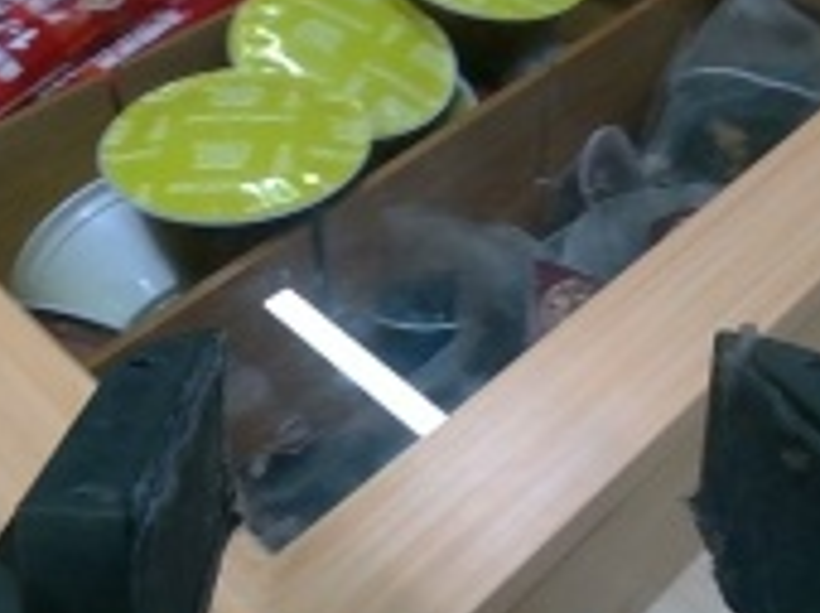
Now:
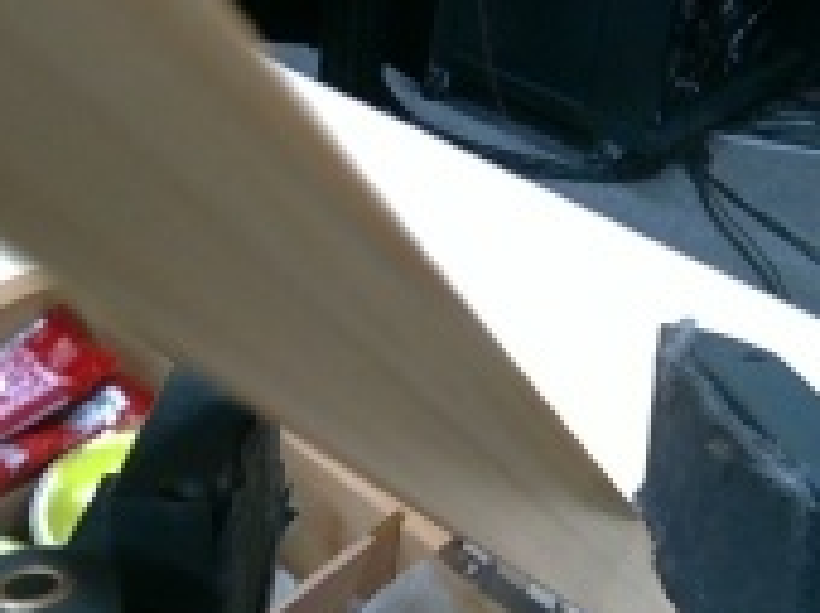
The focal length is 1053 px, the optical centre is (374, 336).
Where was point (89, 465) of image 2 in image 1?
out of view
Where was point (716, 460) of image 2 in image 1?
on the gripper
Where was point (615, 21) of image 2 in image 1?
out of view
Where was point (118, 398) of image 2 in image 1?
out of view
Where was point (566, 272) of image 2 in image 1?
out of view
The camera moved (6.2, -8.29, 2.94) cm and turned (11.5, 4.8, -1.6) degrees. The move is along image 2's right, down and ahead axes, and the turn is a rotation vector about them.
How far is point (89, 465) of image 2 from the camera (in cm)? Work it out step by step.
In image 1: out of view, so can't triangulate
Depth by eye ≈ 25.5 cm
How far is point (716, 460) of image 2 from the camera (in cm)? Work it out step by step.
In image 1: it moves with the camera, so can't triangulate
Depth by eye ≈ 8.4 cm
